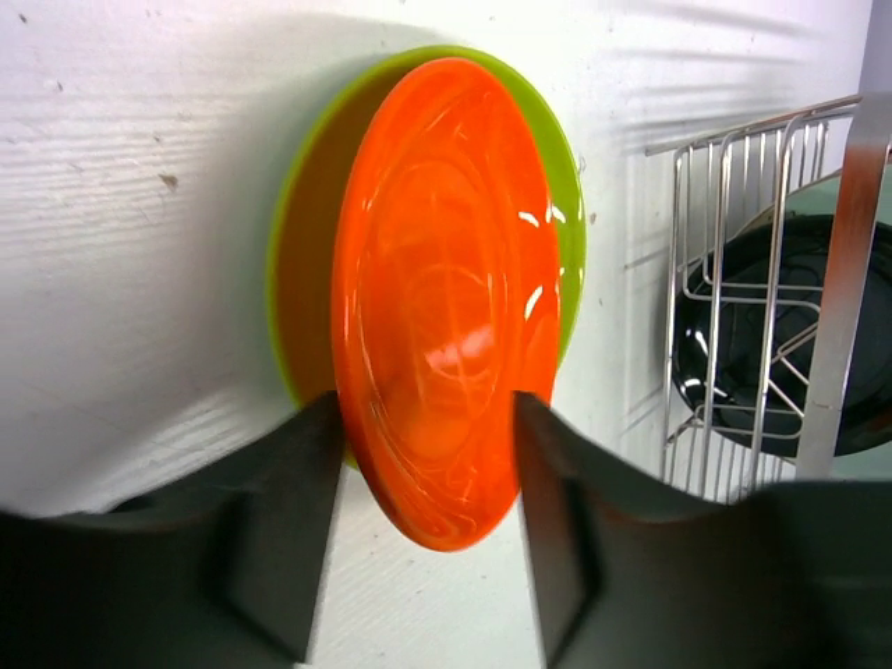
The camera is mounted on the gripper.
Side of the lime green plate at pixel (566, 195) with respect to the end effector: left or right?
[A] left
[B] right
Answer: [B] right
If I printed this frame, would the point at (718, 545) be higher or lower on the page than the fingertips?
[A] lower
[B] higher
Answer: [A] lower
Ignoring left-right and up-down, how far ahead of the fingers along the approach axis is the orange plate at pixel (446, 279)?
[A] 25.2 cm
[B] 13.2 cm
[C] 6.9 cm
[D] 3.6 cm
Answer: [D] 3.6 cm
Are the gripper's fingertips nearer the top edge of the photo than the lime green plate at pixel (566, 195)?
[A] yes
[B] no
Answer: [B] no
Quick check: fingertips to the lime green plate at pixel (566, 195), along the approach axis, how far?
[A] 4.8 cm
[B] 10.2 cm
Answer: [B] 10.2 cm
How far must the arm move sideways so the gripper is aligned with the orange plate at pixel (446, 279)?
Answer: 0.5 cm right.
